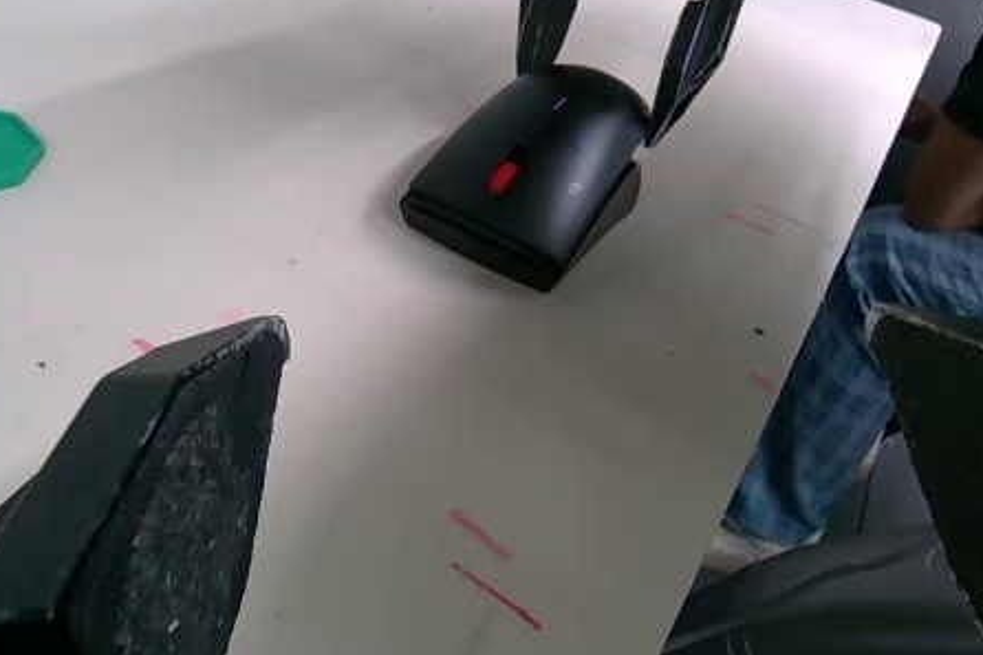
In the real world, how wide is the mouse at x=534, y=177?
6.1 cm.
